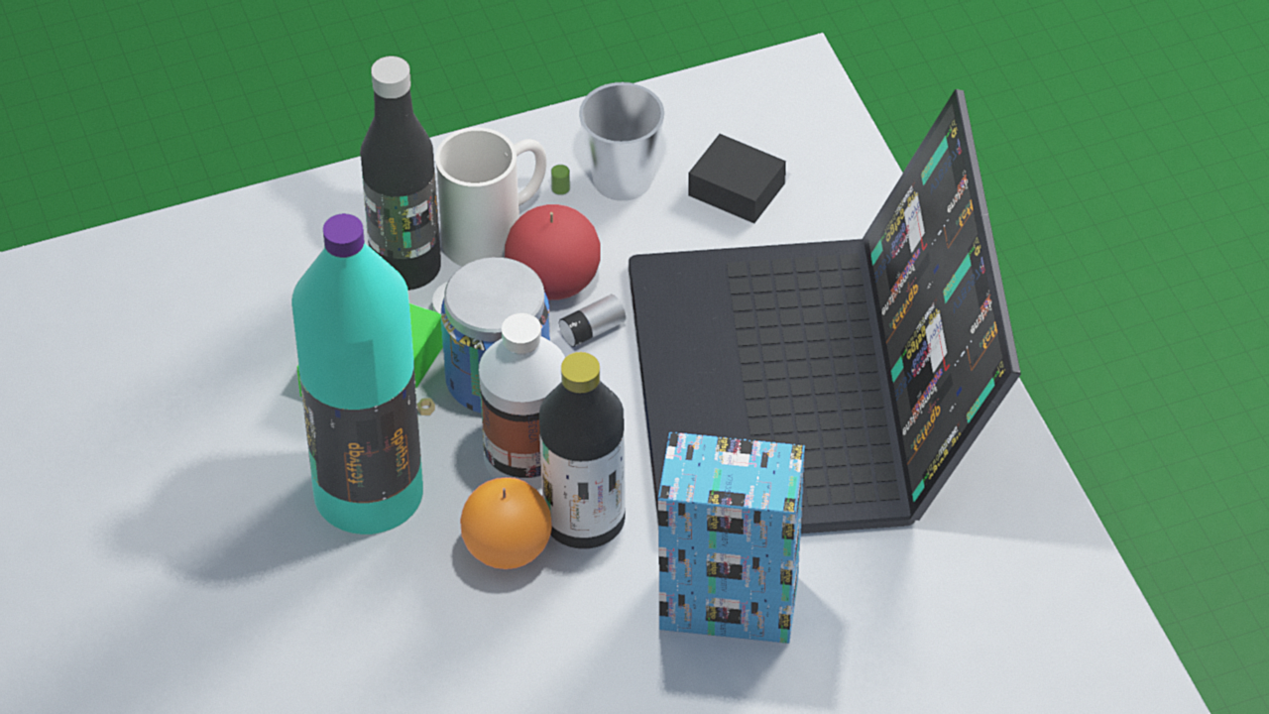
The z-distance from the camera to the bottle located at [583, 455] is 9.4 ft.
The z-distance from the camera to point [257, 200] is 10.5 ft.
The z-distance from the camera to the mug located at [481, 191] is 10.1 ft.
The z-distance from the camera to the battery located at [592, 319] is 10.1 ft.
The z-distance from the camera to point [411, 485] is 9.7 ft.
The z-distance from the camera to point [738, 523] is 9.2 ft.
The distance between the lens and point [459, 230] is 10.2 ft.
